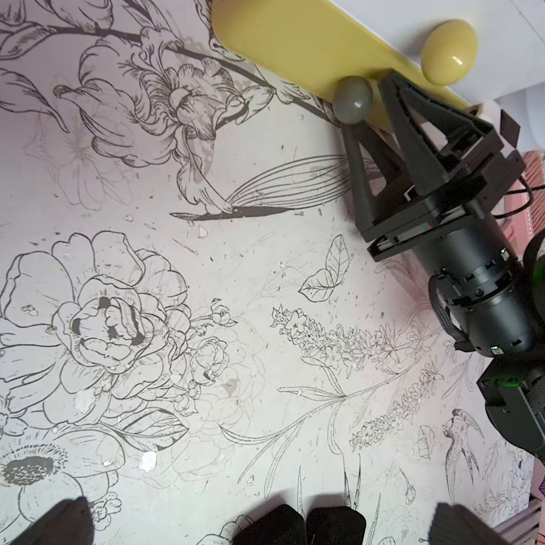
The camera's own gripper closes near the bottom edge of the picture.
Q1. In the end effector's frame, what displacement reaches the grey knob at (353, 99) in cm? Roughly is fine. Answer in JSON. Positive means right and down and forward.
A1. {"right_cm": 6, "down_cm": -10, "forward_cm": 22}

